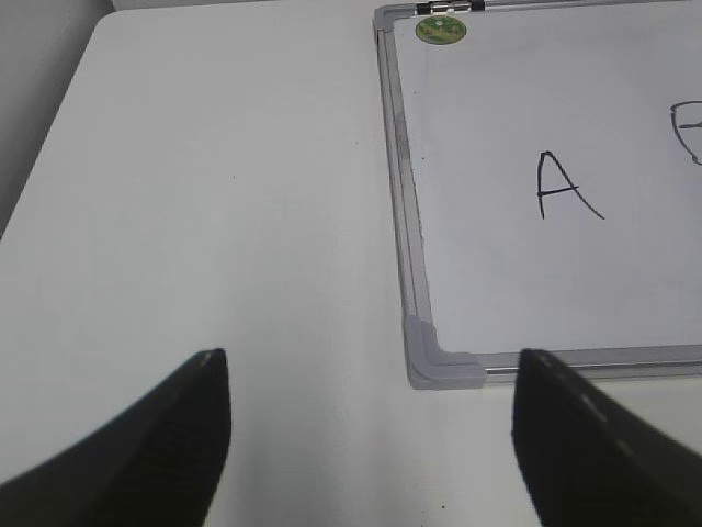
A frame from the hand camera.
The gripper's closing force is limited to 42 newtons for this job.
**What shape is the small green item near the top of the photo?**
Oval

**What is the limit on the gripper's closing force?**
The closing force is limited to 42 newtons.

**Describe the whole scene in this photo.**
A grey-framed whiteboard with black letters drawn on it lies on a plain white surface, partly out of view on the right. A small green oval and a dark item sit at the board's top edge. Two dark, blurry gripper fingers reach in from the bottom corners.

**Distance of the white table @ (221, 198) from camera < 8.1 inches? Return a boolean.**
False

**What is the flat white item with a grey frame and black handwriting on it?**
It is a small whiteboard.

